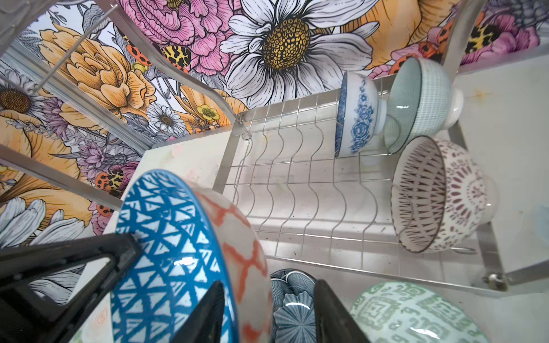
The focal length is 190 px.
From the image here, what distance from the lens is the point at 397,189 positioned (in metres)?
0.26

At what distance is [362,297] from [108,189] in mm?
791

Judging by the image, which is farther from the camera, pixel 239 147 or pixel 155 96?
pixel 155 96

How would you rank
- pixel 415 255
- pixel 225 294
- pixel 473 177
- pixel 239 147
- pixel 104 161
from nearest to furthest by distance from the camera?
1. pixel 225 294
2. pixel 473 177
3. pixel 415 255
4. pixel 239 147
5. pixel 104 161

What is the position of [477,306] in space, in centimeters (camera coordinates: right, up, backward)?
(22.2, -12.3, -20.2)

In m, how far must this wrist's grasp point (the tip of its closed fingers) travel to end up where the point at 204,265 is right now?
0.06

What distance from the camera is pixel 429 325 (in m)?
0.20

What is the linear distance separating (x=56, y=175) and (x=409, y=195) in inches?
15.33

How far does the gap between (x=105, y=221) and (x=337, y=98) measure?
0.78 meters

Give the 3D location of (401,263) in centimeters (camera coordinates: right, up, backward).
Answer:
(17.2, -9.9, -24.7)

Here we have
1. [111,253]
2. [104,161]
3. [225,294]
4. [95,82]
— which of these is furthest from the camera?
[104,161]

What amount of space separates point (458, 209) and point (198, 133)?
65.9 centimetres

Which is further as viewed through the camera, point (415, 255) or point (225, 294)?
point (415, 255)

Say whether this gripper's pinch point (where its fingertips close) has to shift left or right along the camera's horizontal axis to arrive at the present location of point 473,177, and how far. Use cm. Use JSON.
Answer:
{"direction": "right", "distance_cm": 16.6}

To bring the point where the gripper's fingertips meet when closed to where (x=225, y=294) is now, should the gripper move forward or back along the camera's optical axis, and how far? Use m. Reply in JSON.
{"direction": "back", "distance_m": 0.031}

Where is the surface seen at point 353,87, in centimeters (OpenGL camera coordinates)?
(10.6, 11.0, -24.0)

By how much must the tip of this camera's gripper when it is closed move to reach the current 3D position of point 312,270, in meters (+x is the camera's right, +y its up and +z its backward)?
(0.065, -0.074, -0.192)

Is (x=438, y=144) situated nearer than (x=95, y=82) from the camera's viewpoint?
Yes

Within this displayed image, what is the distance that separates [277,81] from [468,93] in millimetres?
342

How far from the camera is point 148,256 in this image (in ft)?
0.43

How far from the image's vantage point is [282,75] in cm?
42.9

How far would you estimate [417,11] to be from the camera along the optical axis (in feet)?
1.00

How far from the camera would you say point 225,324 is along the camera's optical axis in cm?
8.1

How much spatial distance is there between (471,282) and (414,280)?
0.173 feet

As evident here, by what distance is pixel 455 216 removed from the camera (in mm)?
154

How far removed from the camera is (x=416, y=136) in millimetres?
225

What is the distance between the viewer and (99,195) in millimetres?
212
